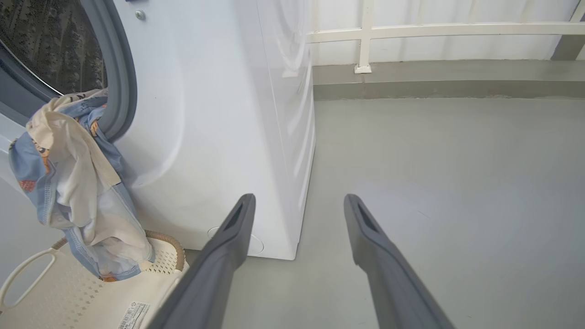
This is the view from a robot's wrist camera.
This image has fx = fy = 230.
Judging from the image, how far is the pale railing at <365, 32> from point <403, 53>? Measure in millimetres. 242 millimeters.
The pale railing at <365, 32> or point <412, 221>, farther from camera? The pale railing at <365, 32>.
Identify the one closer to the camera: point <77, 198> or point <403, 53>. Point <77, 198>.
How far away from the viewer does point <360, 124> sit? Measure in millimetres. 765 millimeters.
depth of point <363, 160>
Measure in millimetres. 627 millimeters.
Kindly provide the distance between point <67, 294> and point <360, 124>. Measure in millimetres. 826 millimeters.
